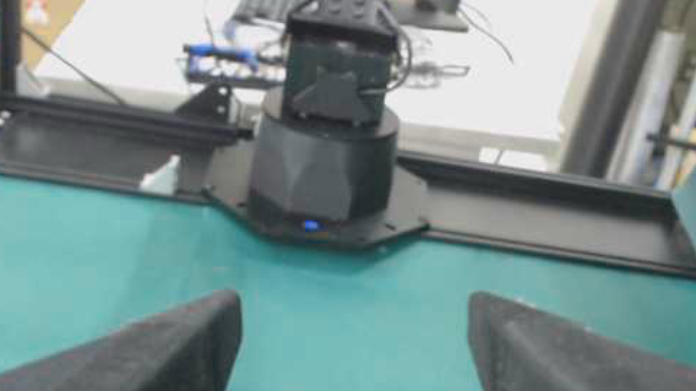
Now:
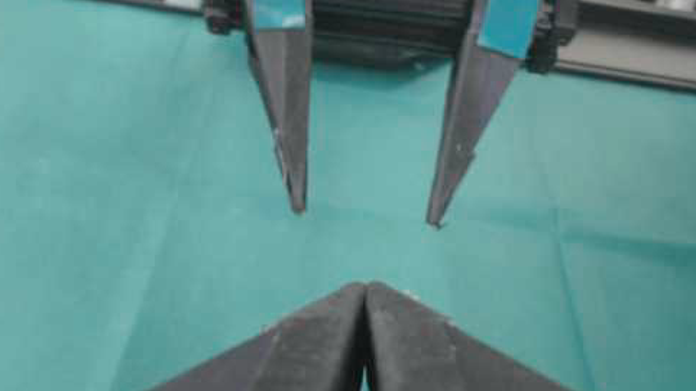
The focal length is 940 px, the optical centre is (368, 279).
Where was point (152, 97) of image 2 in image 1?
[123, 289]
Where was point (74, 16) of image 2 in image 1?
[51, 203]
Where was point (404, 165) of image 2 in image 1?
[366, 356]
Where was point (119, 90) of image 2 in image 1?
[91, 281]
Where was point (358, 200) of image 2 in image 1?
out of view
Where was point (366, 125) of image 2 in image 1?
[330, 313]
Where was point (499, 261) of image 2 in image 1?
out of view
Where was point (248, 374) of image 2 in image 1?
on the gripper
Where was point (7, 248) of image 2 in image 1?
out of view
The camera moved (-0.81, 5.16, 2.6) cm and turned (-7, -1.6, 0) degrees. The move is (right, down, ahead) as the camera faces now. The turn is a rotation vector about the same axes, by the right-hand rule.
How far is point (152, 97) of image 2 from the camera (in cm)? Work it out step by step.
Same point in image 1: (123, 289)
Lens distortion: small
Without the rotation = (123, 289) rotated by (7, 1.6, 0) degrees = (149, 174)
Shift in y = 174 − 97 = 77 px
Pixels from centre = 174 − 279 = -105 px
Depth = (focal length × move down − pixels from centre × move ahead) / shift = (940 × 5.16 − (-105) × 2.6) / 77 = (4850.4 − (-273)) / 77 = 5123.4 / 77 = 66.5 cm
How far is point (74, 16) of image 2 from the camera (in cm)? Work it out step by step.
Same point in image 1: (51, 203)
Lens distortion: small
Without the rotation = (51, 203) rotated by (7, 1.6, 0) degrees = (75, 87)
Shift in y = 87 − 16 = 71 px
Pixels from centre = 87 − 279 = -192 px
Depth = (focal length × move down − pixels from centre × move ahead) / shift = (940 × 5.16 − (-192) × 2.6) / 71 = (4850.4 − (-499.2)) / 71 = 5349.6 / 71 = 75.3 cm
